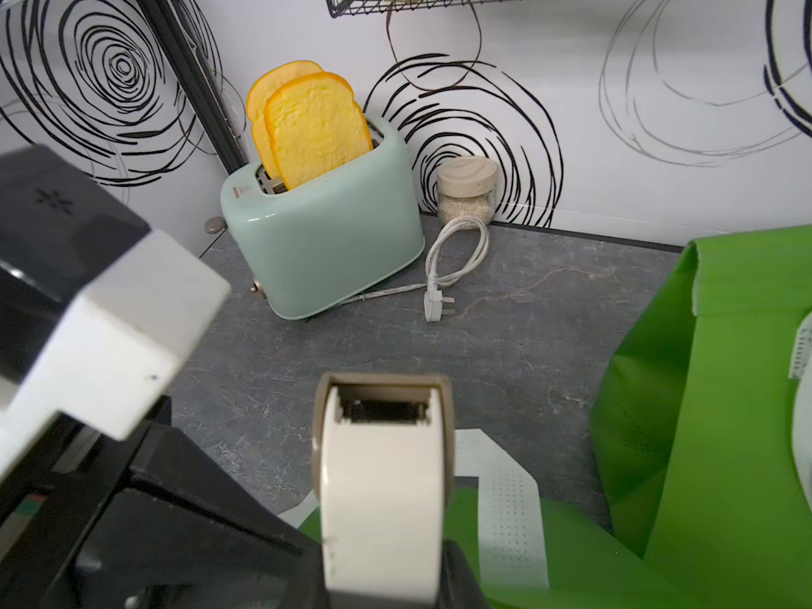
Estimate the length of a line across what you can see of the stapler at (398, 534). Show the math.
Physical size ≈ 2.2 cm
Edges: (320, 534), (443, 534)
Size in pixels = 443 − 320 = 123 px
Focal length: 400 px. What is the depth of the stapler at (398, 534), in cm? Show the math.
Depth = focal length × physical size ÷ size in pixels = 400 × 2.2 ÷ 123 = 7.2 cm
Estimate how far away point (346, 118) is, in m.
0.433
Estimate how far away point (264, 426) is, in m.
0.464
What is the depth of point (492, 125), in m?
0.524
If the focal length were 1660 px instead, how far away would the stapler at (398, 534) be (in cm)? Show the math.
Depth = focal length × physical size ÷ size in pixels = 1660 × 2.2 ÷ 123 = 29.7 cm
